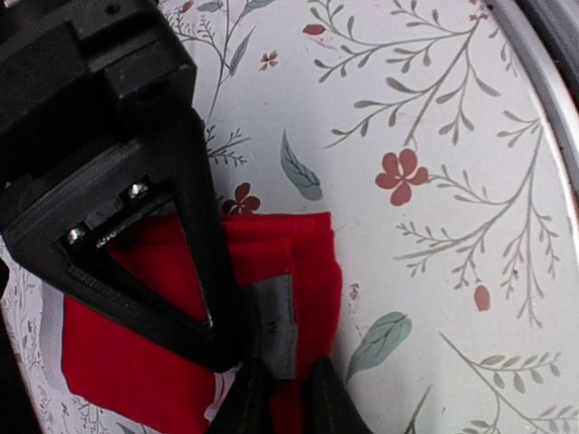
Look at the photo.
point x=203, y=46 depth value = 6 in
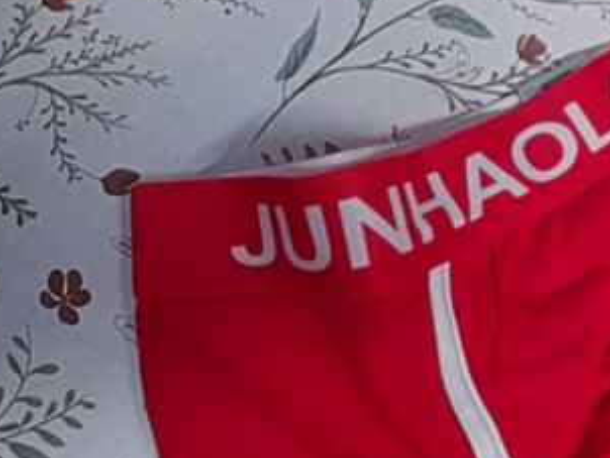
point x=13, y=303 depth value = 8 in
